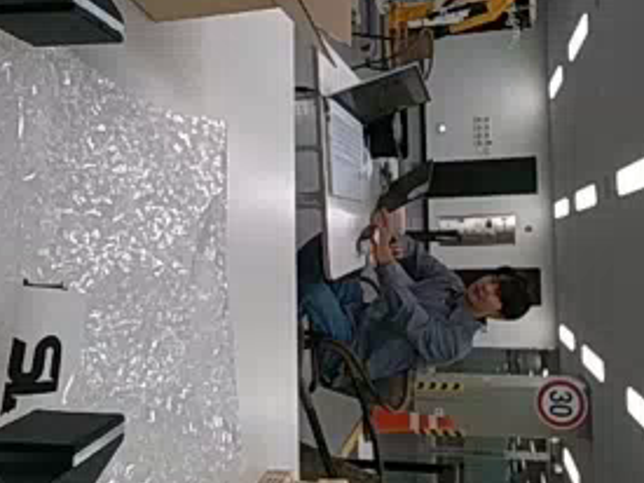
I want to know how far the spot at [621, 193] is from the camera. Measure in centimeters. 538.1 centimeters, roughly.
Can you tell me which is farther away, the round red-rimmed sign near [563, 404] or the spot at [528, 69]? The spot at [528, 69] is further.
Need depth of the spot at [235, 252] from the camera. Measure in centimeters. That's 52.8 centimeters.
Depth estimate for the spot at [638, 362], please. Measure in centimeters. 499.4 centimeters or so.
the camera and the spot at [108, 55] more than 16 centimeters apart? Yes.
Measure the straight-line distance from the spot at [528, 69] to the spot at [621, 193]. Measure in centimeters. Best guess: 498.3 centimeters.
